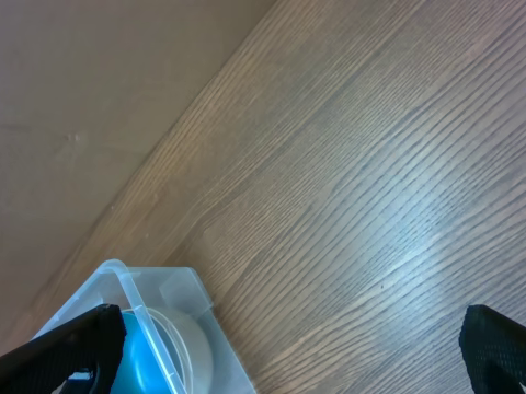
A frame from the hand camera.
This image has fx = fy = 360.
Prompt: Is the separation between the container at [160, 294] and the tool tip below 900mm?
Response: Yes.

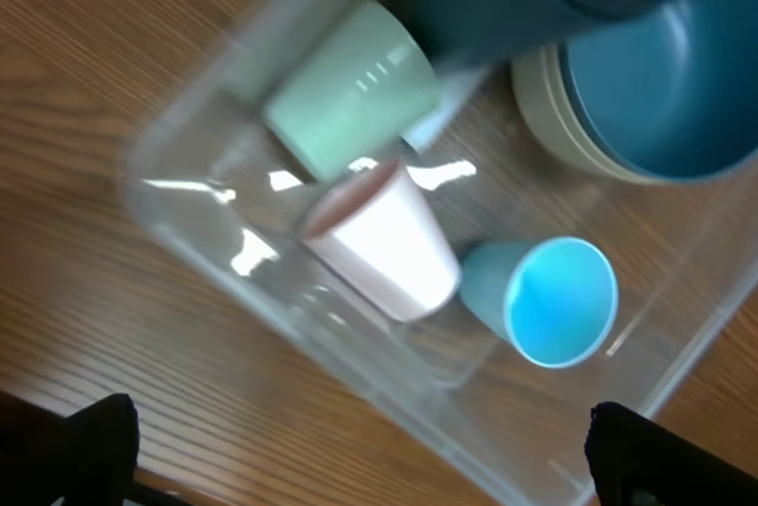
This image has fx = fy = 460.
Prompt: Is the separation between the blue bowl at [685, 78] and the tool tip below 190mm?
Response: No.

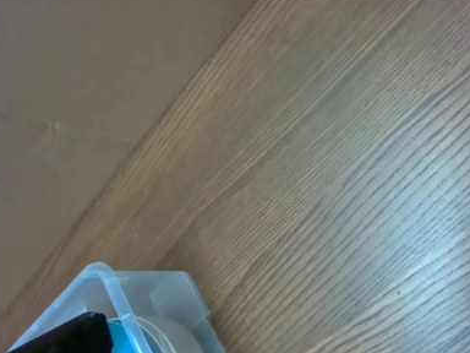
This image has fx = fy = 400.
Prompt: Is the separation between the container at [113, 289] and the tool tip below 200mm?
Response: No.

